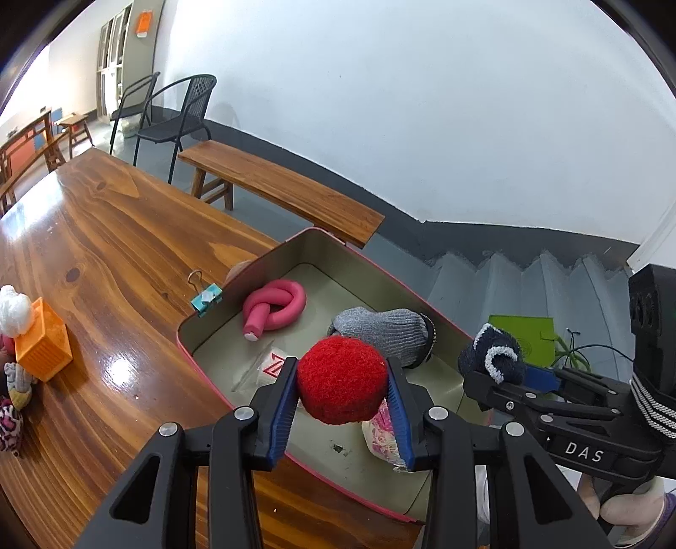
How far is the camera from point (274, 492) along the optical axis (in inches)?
6.20

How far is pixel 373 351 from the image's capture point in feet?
0.36

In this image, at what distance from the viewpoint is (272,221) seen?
143.9cm

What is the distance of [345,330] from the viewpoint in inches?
7.08

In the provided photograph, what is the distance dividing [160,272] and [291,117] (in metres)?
1.55

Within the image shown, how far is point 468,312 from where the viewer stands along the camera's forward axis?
3.681ft

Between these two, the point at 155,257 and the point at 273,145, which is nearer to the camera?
the point at 155,257

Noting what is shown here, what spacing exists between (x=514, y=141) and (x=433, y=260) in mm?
872

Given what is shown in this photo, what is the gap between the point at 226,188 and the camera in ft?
4.05

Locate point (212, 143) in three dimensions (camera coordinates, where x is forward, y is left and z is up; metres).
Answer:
(1.016, 0.641, 0.759)

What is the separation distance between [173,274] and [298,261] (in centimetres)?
14.4

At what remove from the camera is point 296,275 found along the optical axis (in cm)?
28.5

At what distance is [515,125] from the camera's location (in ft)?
2.71

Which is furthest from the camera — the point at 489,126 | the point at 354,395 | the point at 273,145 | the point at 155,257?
the point at 273,145

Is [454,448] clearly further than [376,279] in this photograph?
No

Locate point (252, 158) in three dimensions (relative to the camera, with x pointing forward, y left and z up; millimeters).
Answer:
(993, 397, 611)

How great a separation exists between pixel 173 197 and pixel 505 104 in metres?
1.34

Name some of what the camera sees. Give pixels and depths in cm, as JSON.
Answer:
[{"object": "tin", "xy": [269, 257], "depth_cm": 22.5}, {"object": "red pompom", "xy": [340, 380], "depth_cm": 9.7}, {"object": "pink foam knot", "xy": [274, 308], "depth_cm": 24.5}]
